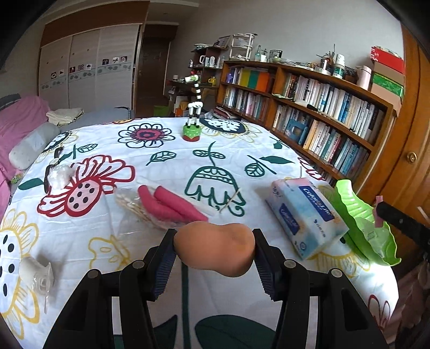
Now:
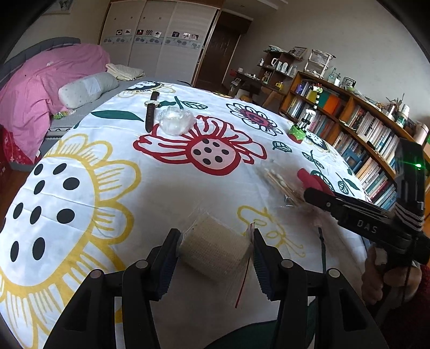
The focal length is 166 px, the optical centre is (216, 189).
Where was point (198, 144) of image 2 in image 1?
[74, 191]
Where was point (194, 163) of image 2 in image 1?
[67, 210]
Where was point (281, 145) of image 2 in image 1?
[163, 154]
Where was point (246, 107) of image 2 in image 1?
[140, 126]
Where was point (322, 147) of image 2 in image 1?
[236, 132]
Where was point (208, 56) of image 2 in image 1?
[144, 72]
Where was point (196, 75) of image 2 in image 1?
[134, 95]
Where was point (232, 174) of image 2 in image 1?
[91, 210]
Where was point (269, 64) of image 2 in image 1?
[198, 63]
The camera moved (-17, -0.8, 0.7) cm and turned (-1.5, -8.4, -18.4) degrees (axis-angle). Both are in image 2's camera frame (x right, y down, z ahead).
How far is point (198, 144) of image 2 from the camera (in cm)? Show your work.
Same point in image 1: (74, 191)
Lens distortion: too large to triangulate
Depth by eye ≈ 22.7 cm
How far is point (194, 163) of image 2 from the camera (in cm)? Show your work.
Same point in image 1: (67, 210)
Lens distortion: too large to triangulate
Depth by eye ≈ 19.8 cm
